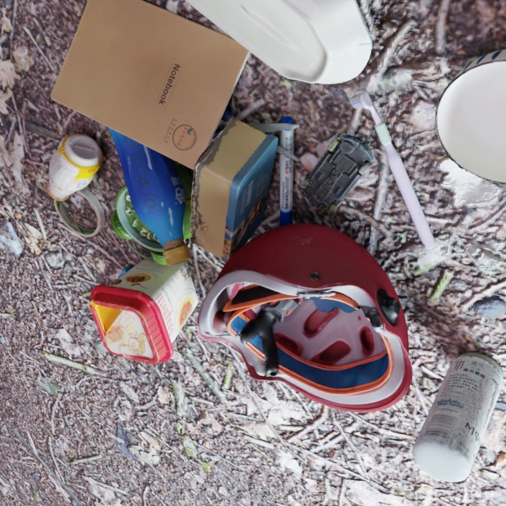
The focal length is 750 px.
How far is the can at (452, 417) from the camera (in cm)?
80.9
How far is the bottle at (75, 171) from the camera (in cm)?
102.4
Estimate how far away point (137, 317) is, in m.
0.981
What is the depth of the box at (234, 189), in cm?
84.0
